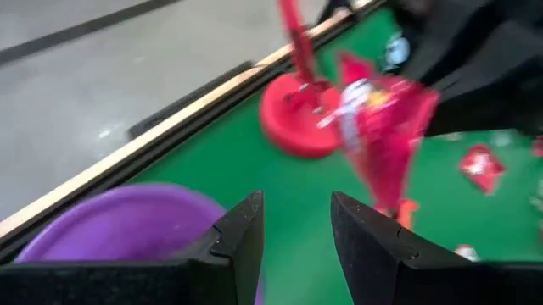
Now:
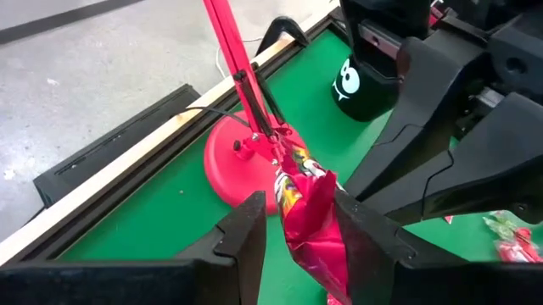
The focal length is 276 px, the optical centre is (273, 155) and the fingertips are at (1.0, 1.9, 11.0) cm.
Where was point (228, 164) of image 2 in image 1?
[280, 112]
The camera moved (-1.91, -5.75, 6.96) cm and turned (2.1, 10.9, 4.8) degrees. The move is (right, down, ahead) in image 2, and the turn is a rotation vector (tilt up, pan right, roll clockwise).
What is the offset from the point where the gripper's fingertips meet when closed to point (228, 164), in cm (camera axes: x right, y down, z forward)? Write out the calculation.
Match in image 1: (280, 112)
Lens distortion: small
Without the rotation = (280, 112) rotated by (-2.1, -10.9, -4.8) degrees = (224, 124)
Disparity in y = 124 - 164 = -40 px
Pixels from centre = 124 - 155 = -31 px
Depth = (focal length × move down - pixels from centre × move ahead) / disparity = (276 × (-5.75) - (-31) × 6.96) / (-40) = (-1587 - (-215.76)) / (-40) = -1371.24 / (-40) = 34.3 cm
Right of the camera = (x - centre x) × depth / focal length = (228 - 273) × 34.3 / 276 = -5.6 cm
Down from the camera = (y - centre y) × depth / focal length = (164 - 155) × 34.3 / 276 = 1.1 cm
From the fingertips = (right, down, depth) - fingertips = (-5.6, 1.1, 34.3) - (1.0, 1.9, 11.0) = (-6.6, -0.8, 23.3) cm
Between the fingers? no
